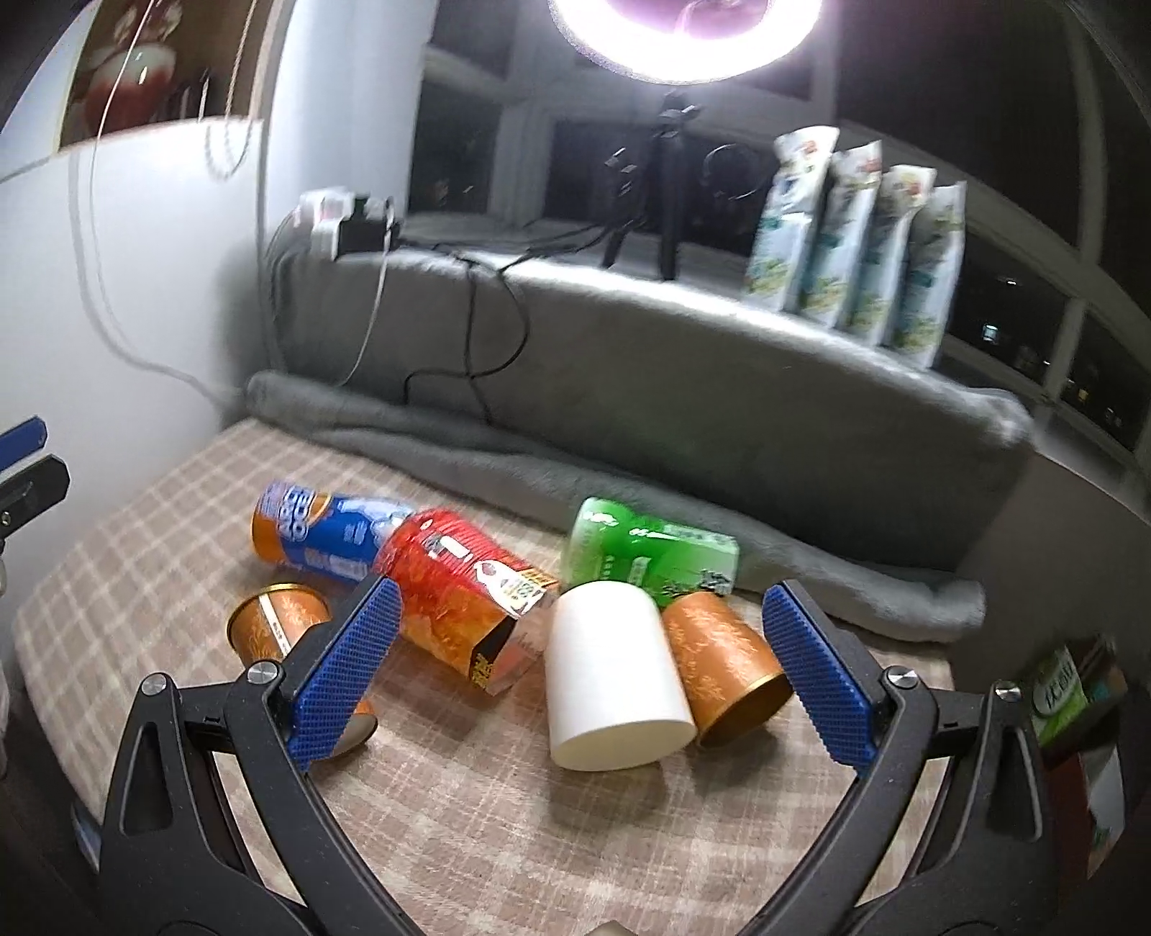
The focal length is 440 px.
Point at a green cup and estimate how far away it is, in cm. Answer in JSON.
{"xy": [648, 551], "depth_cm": 29.5}
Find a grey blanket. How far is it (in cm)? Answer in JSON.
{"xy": [684, 418], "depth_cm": 34.9}
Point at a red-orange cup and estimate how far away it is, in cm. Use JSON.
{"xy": [461, 602], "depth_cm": 21.8}
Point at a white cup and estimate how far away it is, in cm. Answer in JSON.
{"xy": [616, 677], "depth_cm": 19.2}
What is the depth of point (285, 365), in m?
0.500
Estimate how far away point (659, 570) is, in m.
0.291
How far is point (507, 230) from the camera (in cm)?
103.6
